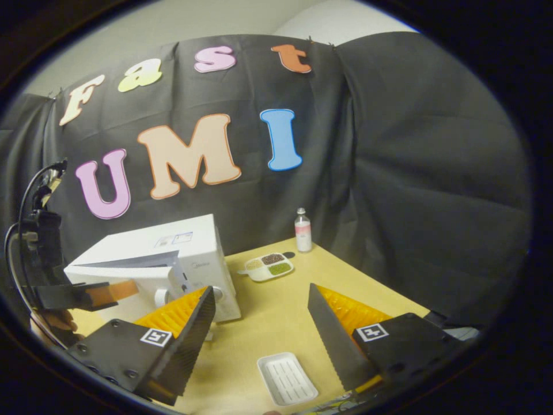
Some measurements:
Q1. how far the small bottle at x=302, y=230 from the white divided plate at x=269, y=266
A1. 19.6 cm

Q2. Depth estimate for the small bottle at x=302, y=230, please.
A2. 68.8 cm

Q3. From this vantage point, how far off is the white divided plate at x=269, y=266?
A3. 64.2 cm

Q4. closer one? the surface at x=319, y=193 / the table at x=269, y=328
A4. The table at x=269, y=328

Q5. How far is the microwave at x=159, y=248 from where the picture was taken?
A5. 33.6 cm

Q6. Along the camera's viewing axis, how much farther is the surface at x=384, y=208 than the surface at x=226, y=131?
A6. 14.7 cm

